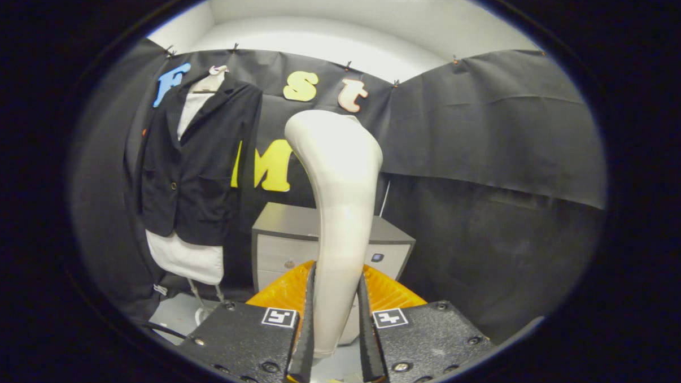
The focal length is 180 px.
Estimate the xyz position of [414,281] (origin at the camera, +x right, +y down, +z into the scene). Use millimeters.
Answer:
(346, 486, 703)

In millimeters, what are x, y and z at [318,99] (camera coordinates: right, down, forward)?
(-128, -624, 940)

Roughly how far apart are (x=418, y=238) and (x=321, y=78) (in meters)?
1.159

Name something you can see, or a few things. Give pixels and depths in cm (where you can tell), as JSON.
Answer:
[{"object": "dark jacket", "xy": [196, 159], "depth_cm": 39.8}, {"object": "grey cabinet", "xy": [289, 238], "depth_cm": 46.0}, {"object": "white garment steamer", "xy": [339, 210]}]

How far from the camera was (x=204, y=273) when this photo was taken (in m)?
0.404

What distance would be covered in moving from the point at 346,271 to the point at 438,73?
106.2 centimetres

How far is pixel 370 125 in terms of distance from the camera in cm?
106.9

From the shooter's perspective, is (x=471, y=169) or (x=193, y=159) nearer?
(x=193, y=159)

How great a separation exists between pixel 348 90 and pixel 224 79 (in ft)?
2.566

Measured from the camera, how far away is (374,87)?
1.016 metres

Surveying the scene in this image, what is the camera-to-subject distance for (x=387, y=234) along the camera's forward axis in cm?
59.1

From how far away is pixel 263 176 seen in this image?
0.893m

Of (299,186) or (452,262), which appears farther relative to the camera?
(299,186)

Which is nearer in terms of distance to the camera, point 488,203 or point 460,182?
point 488,203

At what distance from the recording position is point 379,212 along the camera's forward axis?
1157 mm

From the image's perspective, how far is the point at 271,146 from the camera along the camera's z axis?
88.0cm

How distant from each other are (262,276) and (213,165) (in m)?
0.410

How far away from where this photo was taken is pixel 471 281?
1.430 ft
